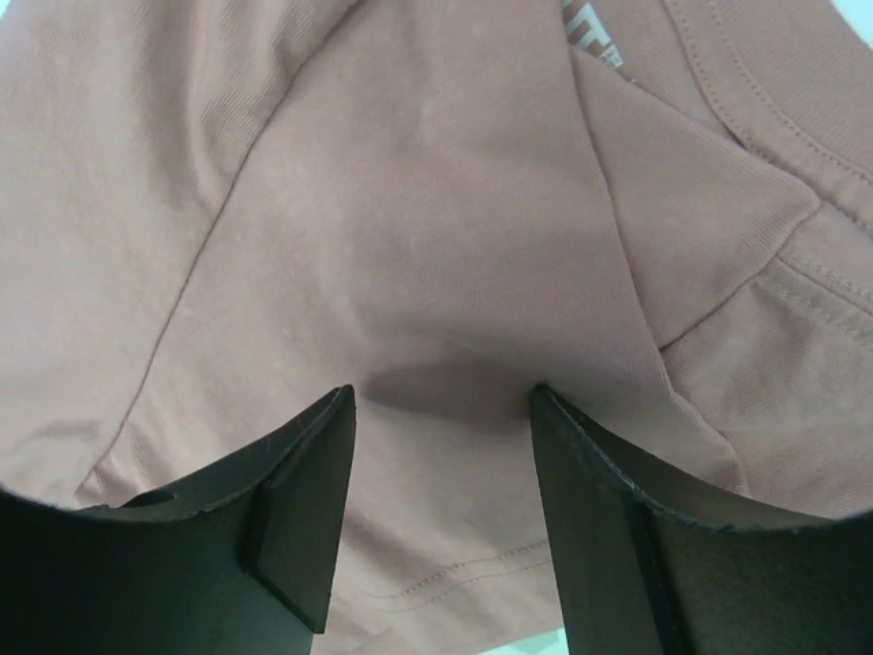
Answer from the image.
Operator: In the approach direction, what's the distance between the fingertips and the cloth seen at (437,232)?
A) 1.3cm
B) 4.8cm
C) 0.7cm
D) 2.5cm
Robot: D)
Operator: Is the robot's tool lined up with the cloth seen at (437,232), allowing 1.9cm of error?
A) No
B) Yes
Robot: A)
